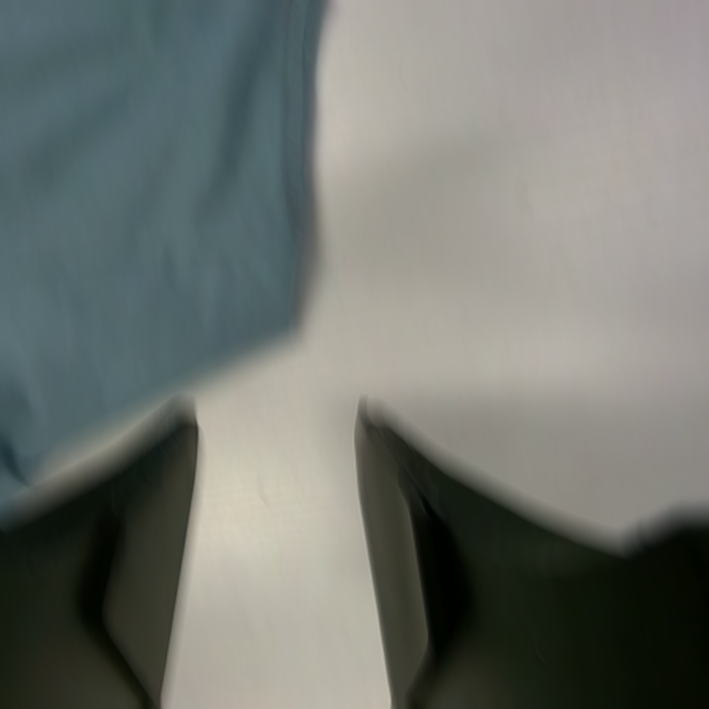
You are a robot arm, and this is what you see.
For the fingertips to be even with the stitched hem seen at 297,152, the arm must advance 8.7 cm.
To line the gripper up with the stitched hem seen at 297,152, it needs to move 0.6 cm to the right.
